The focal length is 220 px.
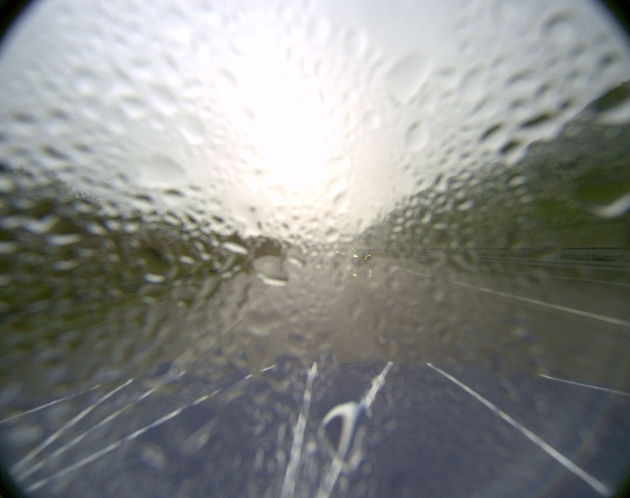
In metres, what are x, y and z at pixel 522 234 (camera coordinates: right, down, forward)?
(35.45, -2.96, 38.03)

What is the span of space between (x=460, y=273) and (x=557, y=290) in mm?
6795

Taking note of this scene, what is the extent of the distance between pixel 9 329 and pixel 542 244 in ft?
159

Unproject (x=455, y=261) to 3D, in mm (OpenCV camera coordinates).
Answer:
(10884, 796, 17344)

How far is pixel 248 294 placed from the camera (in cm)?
873

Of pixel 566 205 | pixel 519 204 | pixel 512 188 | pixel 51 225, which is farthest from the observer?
pixel 512 188

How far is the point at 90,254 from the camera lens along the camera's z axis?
10.6 meters

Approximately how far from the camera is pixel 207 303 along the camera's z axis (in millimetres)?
7300

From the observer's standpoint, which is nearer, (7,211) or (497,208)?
(7,211)

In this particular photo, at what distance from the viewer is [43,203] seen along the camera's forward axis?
10.9 metres

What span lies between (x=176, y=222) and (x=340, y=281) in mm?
19433

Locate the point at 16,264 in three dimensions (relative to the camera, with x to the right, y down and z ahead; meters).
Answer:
(-10.51, 0.46, 7.76)

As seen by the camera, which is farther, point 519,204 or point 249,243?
point 519,204

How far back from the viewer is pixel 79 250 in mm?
10614

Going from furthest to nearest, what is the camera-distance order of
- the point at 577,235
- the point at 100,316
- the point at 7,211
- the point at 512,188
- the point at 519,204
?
the point at 512,188 → the point at 519,204 → the point at 577,235 → the point at 7,211 → the point at 100,316

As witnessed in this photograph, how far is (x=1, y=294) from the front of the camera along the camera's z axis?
257 inches

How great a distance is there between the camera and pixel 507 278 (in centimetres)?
1068

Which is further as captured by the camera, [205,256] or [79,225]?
[205,256]

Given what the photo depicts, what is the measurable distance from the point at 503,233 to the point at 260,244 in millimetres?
49187

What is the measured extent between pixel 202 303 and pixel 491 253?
15.8 m

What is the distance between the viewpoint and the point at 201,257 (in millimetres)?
19450

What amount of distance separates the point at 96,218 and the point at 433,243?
7366cm

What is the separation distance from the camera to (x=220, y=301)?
294 inches
